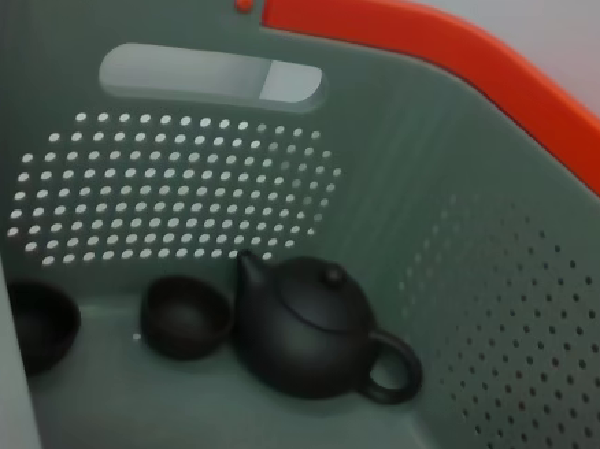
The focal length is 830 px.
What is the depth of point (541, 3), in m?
0.418
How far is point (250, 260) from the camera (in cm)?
43.7
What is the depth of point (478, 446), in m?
0.401
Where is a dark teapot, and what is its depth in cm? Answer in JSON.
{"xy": [310, 337], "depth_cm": 40.2}
